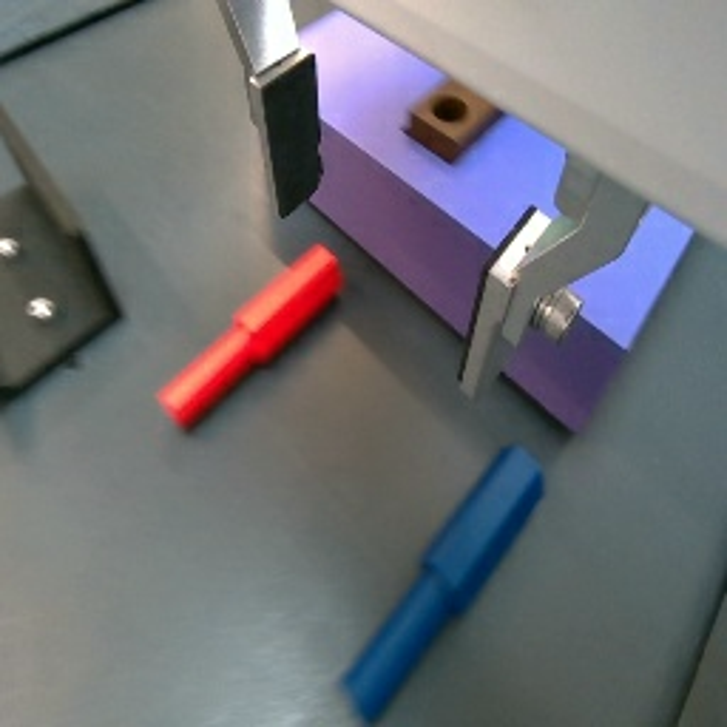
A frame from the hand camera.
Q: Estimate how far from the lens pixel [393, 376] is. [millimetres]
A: 225 mm
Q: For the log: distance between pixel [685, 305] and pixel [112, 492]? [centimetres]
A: 30.6 cm
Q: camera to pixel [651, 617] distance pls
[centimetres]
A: 17.4 cm
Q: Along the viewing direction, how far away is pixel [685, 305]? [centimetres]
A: 24.6 cm
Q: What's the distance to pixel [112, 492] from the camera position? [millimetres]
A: 197 mm
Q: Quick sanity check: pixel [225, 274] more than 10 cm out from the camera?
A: yes
